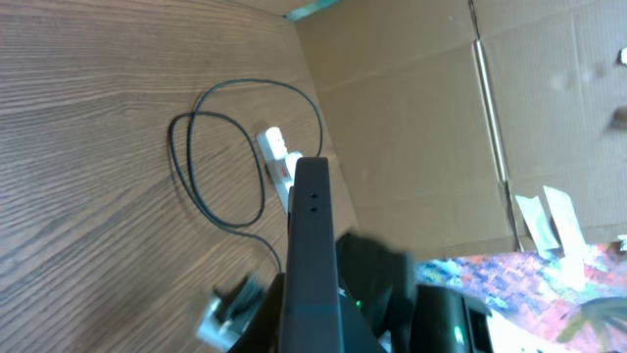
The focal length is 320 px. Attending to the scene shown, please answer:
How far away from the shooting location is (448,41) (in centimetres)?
79.7

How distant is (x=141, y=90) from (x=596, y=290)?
1.173 m

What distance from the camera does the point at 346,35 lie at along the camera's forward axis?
872 mm

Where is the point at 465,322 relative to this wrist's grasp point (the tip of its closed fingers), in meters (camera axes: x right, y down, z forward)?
(0.128, 0.088, 0.170)

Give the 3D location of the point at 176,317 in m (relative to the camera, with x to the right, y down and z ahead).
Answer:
(-0.159, 0.162, 0.366)

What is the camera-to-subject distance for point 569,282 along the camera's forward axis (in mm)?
881

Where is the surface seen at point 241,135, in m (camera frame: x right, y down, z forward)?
(-0.128, -0.072, 0.559)

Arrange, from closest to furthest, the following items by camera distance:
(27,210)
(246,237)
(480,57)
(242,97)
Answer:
(27,210) < (246,237) < (242,97) < (480,57)

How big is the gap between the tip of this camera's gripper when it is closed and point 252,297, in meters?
0.162

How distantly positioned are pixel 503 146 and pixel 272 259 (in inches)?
26.19

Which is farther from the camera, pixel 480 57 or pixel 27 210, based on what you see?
pixel 480 57

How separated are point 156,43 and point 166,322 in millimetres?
353

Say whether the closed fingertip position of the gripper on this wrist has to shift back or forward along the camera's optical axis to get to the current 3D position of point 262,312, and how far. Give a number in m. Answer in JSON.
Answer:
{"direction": "back", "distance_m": 0.027}

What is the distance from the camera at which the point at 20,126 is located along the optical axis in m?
0.270

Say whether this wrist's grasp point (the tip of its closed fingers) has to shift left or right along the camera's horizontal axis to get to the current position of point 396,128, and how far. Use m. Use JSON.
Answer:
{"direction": "right", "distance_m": 0.234}

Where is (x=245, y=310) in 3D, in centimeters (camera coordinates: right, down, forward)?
(-5.0, 9.7, 23.1)

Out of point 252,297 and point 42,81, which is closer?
point 252,297

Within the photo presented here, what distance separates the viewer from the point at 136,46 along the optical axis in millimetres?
397

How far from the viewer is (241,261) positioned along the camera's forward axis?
0.489m

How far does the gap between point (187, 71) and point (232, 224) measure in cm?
23.8

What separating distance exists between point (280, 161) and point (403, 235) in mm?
573

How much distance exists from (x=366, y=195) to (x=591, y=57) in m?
0.637

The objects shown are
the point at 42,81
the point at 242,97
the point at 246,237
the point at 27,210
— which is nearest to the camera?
the point at 27,210

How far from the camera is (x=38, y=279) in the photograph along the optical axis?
0.259 meters

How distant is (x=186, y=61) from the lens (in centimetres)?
47.2

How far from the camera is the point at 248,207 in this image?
533 millimetres

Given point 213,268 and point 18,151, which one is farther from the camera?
point 213,268
